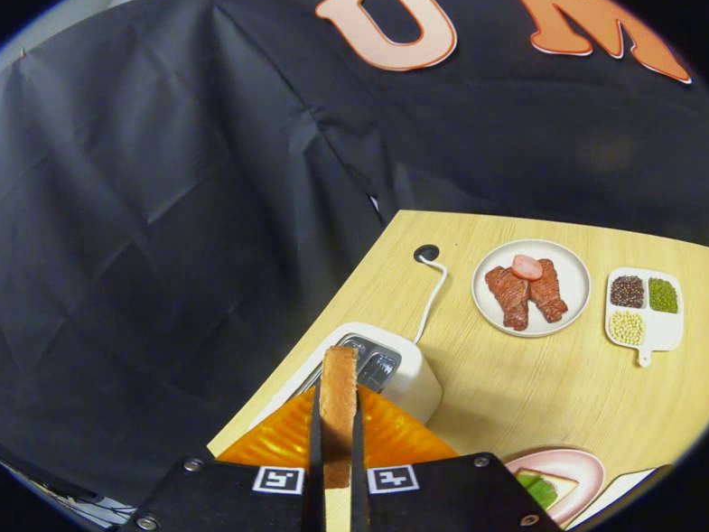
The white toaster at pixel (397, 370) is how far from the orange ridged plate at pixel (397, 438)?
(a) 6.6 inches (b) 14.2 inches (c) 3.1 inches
a

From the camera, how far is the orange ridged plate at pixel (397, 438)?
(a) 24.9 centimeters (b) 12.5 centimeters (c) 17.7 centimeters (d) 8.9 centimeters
d

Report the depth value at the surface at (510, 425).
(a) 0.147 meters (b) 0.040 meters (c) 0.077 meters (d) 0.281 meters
d

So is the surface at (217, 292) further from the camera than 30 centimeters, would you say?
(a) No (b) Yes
b

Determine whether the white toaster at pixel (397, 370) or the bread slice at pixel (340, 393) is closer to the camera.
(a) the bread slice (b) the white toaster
a

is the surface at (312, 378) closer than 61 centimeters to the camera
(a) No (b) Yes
b

